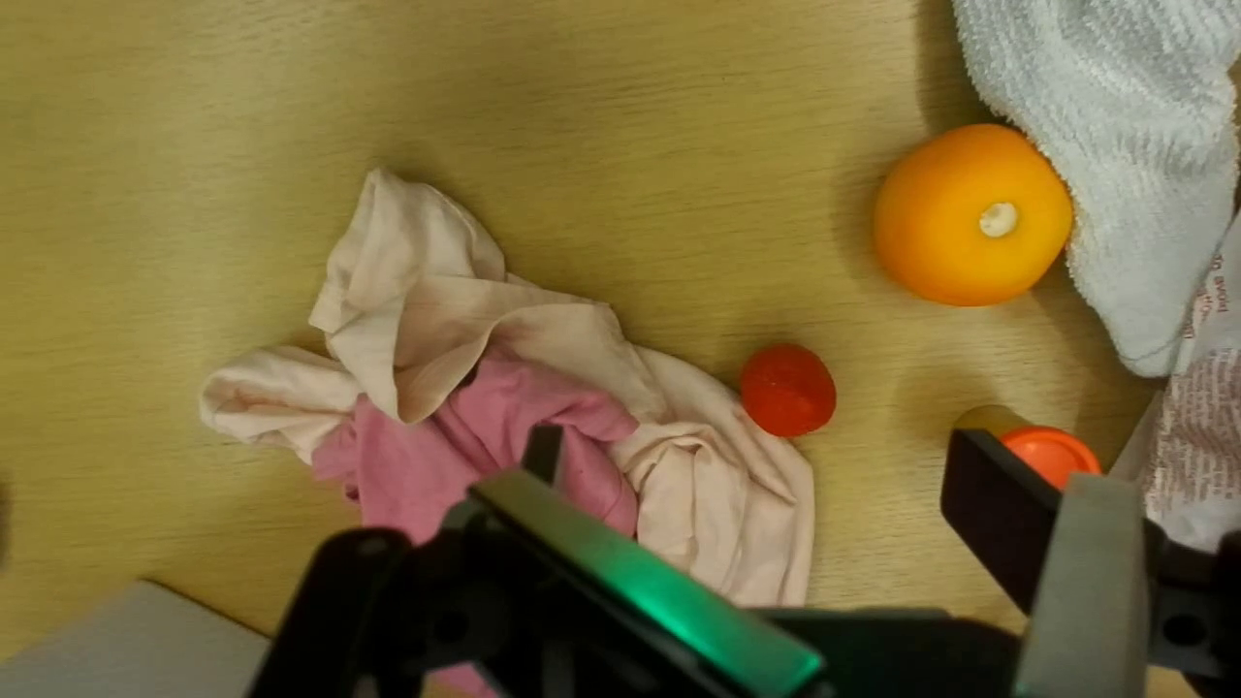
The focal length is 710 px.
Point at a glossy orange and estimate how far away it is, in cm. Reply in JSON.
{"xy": [970, 216], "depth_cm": 28.5}
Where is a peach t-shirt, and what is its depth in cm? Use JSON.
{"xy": [573, 343], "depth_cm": 33.0}
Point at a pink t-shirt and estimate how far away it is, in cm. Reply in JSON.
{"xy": [416, 475], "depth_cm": 32.5}
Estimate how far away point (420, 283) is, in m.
0.319
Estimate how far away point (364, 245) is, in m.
0.358
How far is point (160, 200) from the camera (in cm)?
37.0
